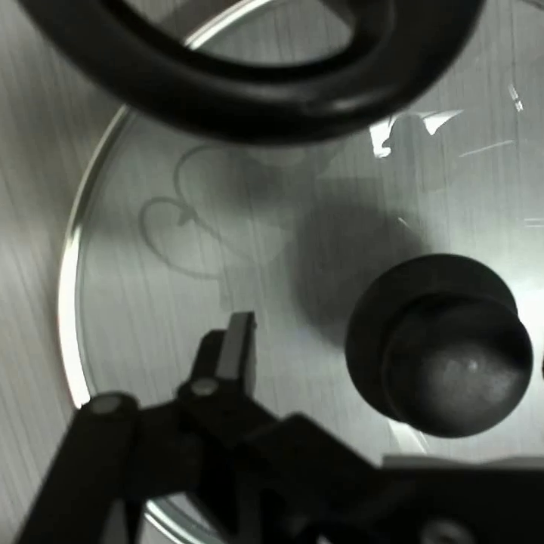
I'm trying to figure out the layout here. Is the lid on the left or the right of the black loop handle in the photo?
right
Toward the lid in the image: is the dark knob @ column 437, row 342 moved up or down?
up
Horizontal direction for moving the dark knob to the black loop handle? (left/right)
left
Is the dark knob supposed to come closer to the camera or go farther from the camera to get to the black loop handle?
closer
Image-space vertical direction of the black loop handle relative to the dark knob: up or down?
up
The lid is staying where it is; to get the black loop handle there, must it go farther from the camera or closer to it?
farther
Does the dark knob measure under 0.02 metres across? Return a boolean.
false
